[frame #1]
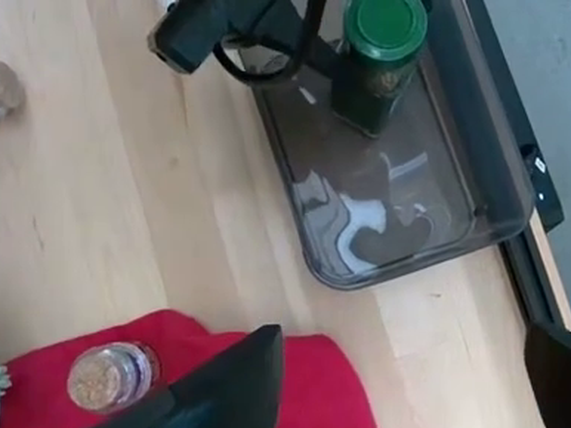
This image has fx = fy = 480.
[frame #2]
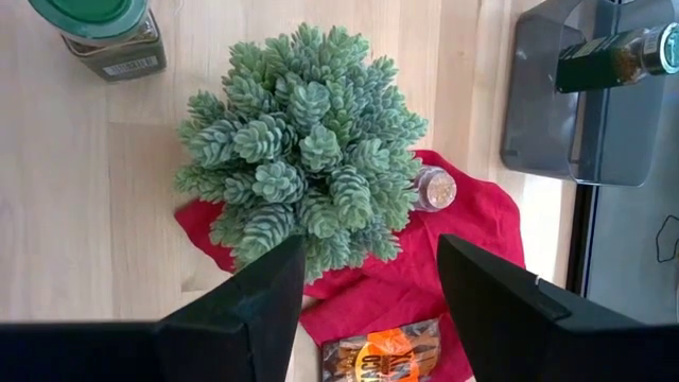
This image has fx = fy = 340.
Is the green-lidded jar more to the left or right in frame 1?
right
